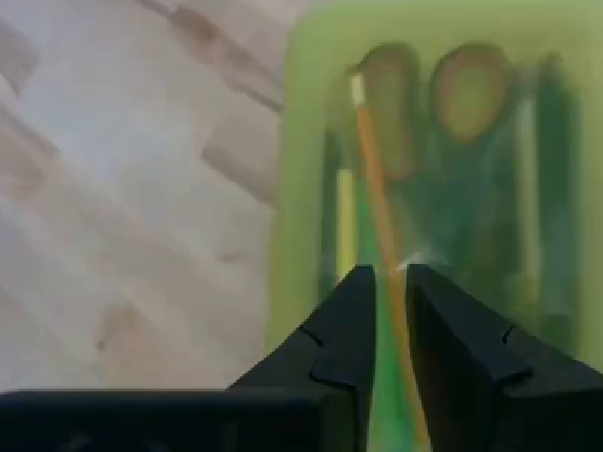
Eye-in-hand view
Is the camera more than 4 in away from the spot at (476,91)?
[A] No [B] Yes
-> B
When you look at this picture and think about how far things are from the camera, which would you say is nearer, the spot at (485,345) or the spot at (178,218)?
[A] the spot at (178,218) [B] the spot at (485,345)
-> B
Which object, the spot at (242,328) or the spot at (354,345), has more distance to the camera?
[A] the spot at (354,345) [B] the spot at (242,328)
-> B
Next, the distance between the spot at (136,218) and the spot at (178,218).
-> 1.0 in
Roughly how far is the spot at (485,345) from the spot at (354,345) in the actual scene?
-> 0.7 in
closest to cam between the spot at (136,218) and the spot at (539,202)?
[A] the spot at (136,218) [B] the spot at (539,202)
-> B
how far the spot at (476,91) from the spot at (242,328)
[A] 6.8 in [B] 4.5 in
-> A
